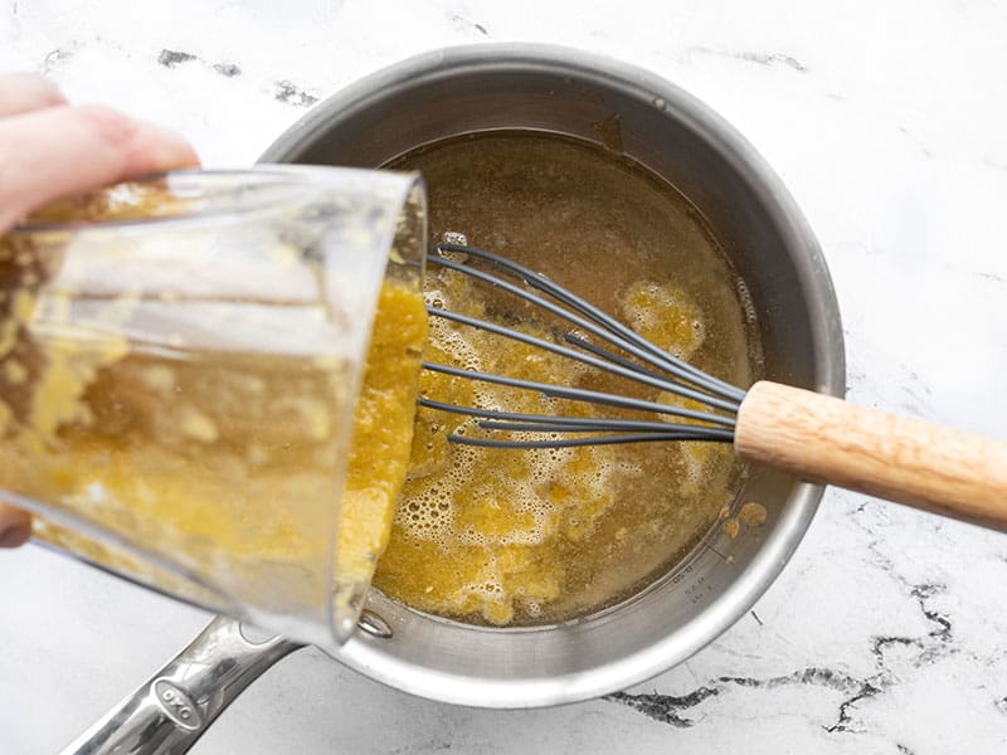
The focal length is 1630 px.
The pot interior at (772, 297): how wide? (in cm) roughly 20.0 centimetres
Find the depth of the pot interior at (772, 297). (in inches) roughly 20.7 inches
